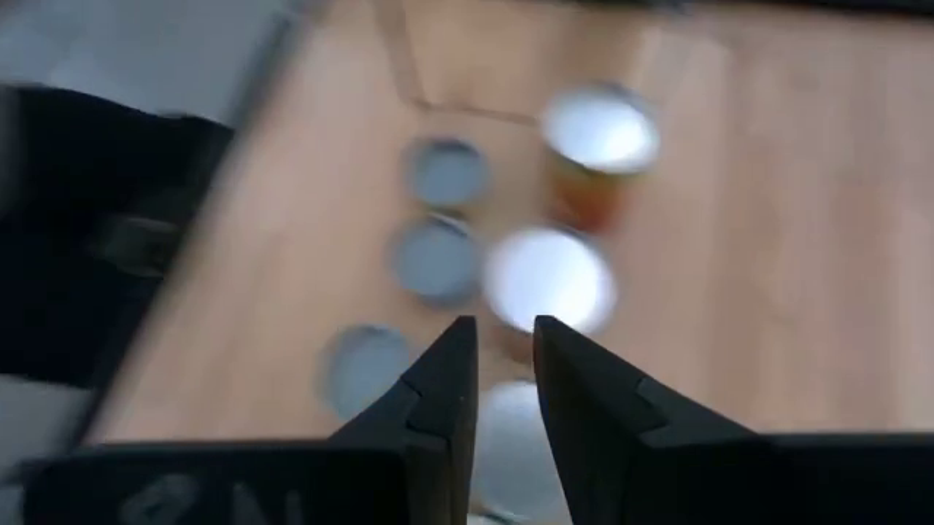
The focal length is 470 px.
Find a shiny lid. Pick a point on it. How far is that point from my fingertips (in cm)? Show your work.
Where the fingertips would meet: at (517, 341), depth: about 10.9 cm
Shiny lid: at (599, 124), depth: about 29.6 cm
Forward = object depth - fingertip depth = 29.6 - 10.9 = 18.7 cm
Right of the fingertips: about 7.0 cm
Down from the fingertips: about -10.4 cm
Straight-line distance = sqrt(forward^2 + right^2 + down^2) = sqrt(18.7^2 + 7.0^2 + (-10.4)^2) = 22.5 cm
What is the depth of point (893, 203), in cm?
40.9
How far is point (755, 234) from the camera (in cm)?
40.9
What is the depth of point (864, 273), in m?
0.389
